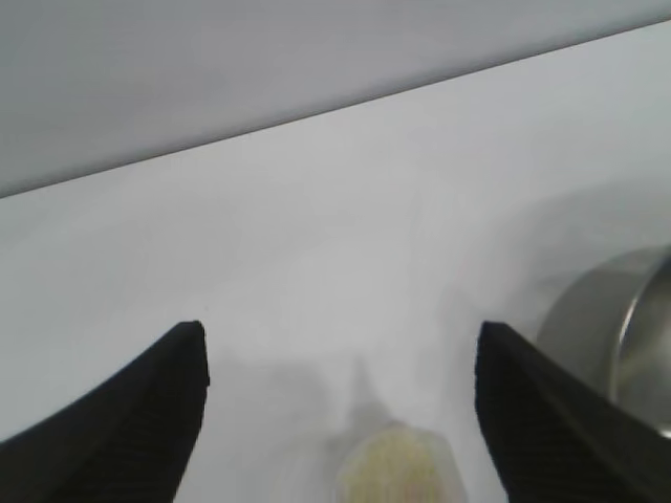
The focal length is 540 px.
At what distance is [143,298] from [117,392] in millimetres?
269

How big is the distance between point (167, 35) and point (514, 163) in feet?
0.775

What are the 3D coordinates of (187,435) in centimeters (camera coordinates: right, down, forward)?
(-3.2, 4.0, 11.1)

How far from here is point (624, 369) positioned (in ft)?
1.017

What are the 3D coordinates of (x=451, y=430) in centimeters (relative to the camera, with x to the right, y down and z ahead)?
(6.3, 11.2, 31.5)

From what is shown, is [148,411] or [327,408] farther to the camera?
[327,408]

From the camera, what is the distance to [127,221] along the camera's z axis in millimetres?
360

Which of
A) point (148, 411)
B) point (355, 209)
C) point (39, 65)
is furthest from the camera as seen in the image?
point (355, 209)

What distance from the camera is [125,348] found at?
330 millimetres

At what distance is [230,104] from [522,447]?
0.318 meters

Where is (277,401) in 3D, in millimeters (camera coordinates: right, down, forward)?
(-38, 97, 320)

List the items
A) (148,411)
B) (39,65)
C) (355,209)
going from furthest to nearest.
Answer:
(355,209), (39,65), (148,411)

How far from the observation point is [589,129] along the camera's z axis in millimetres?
384

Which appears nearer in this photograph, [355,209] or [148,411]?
[148,411]

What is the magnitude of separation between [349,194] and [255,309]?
0.099m

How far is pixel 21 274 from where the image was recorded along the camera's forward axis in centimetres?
34.7

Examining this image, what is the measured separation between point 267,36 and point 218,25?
3.1cm

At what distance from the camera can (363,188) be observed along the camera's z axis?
14.52 inches

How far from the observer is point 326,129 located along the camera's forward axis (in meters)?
0.385

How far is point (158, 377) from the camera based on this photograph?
0.094 meters

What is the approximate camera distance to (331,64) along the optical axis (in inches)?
14.46

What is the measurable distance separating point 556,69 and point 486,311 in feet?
0.635
